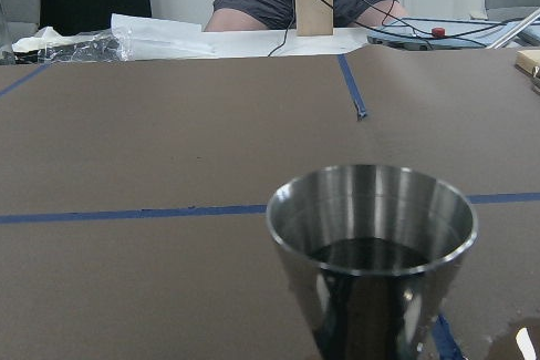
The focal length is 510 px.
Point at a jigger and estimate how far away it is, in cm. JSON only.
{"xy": [372, 239], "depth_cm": 20.8}
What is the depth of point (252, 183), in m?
0.378
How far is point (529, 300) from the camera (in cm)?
25.6
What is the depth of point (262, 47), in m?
1.217
